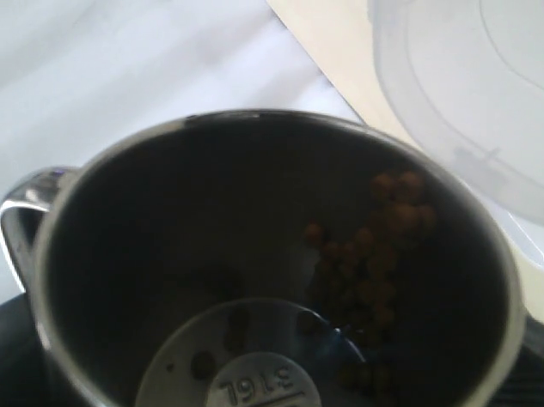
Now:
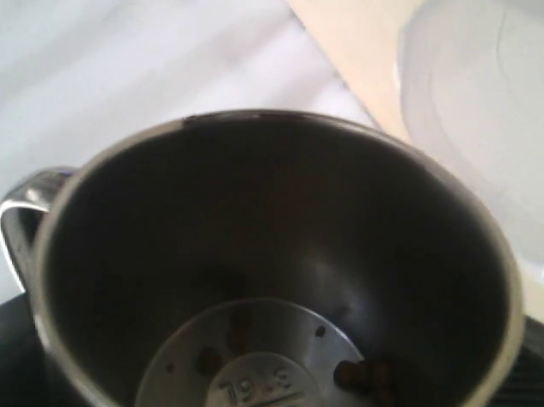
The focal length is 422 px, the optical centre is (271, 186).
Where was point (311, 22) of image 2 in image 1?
[292, 19]
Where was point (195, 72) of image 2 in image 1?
[175, 72]
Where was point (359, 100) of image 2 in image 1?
[343, 98]
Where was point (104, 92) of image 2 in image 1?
[80, 94]
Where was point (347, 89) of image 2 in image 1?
[331, 86]
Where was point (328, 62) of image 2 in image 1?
[311, 59]
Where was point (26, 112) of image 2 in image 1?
out of view
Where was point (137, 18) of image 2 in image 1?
[114, 18]
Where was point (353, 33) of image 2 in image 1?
[334, 26]
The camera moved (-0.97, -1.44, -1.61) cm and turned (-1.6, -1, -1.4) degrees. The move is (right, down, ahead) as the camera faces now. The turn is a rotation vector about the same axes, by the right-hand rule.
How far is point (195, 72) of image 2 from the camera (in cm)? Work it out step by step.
Match in image 1: (175, 72)
Lens distortion: small
Corrected for the turn = (175, 72) rotated by (1.6, 1, 1.4) degrees = (185, 57)
Disparity in y = 57 - 72 = -15 px
Pixels from centre = 57 - 186 = -129 px
Depth = (focal length * move down - pixels from centre * move ahead) / disparity = (422 * (-1.44) - (-129) * (-1.61)) / (-15) = (-607.68 - 207.69) / (-15) = -815.37 / (-15) = 54.4 cm
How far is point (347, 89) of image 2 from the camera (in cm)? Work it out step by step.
Match in image 1: (331, 86)
Lens distortion: small
Corrected for the turn = (331, 86) rotated by (1.6, 1, 1.4) degrees = (342, 75)
Disparity in y = 75 - 89 = -14 px
Pixels from centre = 75 - 186 = -111 px
Depth = (focal length * move down - pixels from centre * move ahead) / disparity = (422 * (-1.44) - (-111) * (-1.61)) / (-14) = (-607.68 - 178.71) / (-14) = -786.39 / (-14) = 56.2 cm
